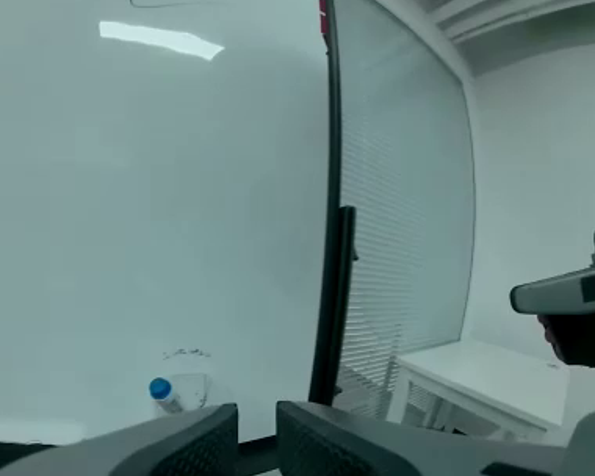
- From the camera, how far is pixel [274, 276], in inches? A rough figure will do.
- Approx. 10 in.
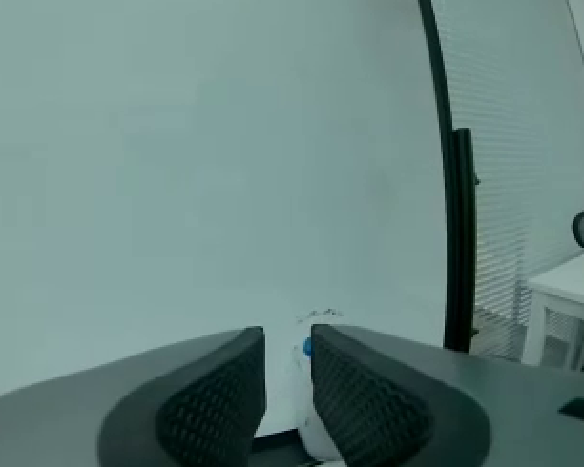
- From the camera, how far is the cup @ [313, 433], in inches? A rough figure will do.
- Approx. 10 in.
